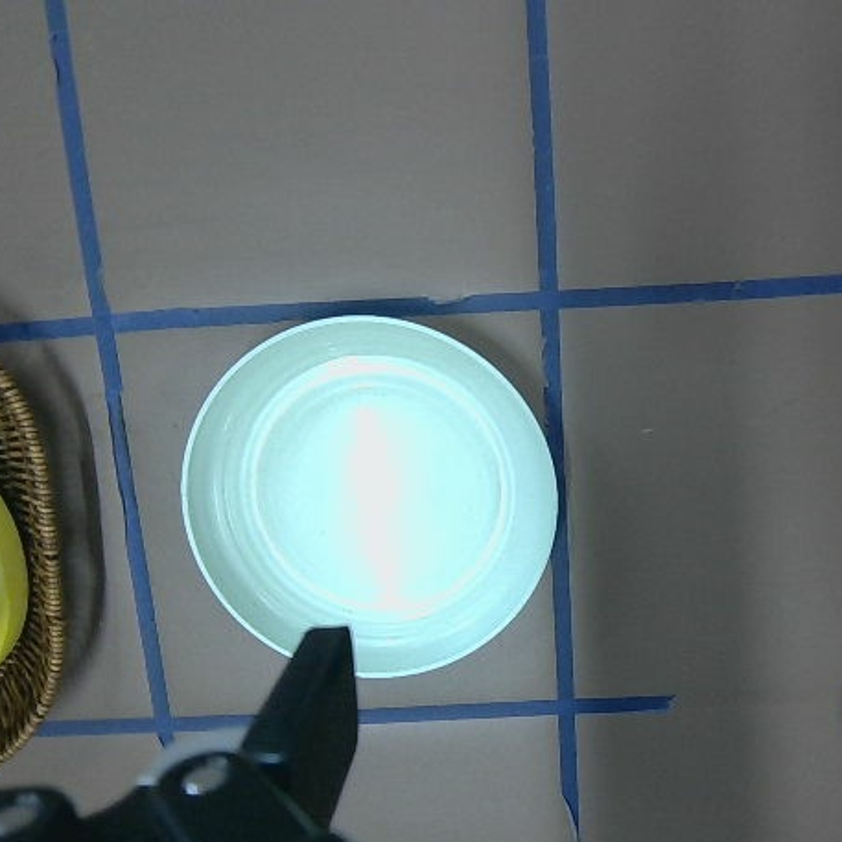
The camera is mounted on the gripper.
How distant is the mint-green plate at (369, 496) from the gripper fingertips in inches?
13.1
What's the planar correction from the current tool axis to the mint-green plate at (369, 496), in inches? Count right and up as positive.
-4.6, -2.3
